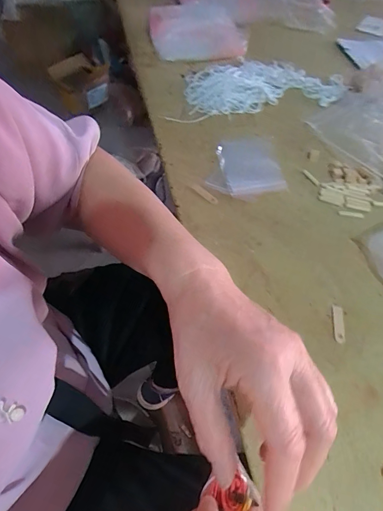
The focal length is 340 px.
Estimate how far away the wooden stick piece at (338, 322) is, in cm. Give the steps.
Edges: (336, 305), (340, 344)
Real size ~ 3.8 cm
Size in the image = sqrt((340 - 336)**2 + (344 - 305)**2) = 39 px
Distance = focal length * real size / size in the image = 340 * 3.8 / 39 = 33.1 cm
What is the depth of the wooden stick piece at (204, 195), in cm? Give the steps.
Edges: (192, 185), (217, 204)
Real size ~ 3.9 cm
Size in the image = sqrt((217 - 192)**2 + (204 - 185)**2) = 31 px
Distance = focal length * real size / size in the image = 340 * 3.9 / 31 = 42.8 cm
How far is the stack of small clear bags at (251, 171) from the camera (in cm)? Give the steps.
Edges: (205, 182), (286, 182)
Real size ~ 10.8 cm
Size in the image = 286 - 205 = 81 px
Distance = focal length * real size / size in the image = 340 * 10.8 / 81 = 45.3 cm
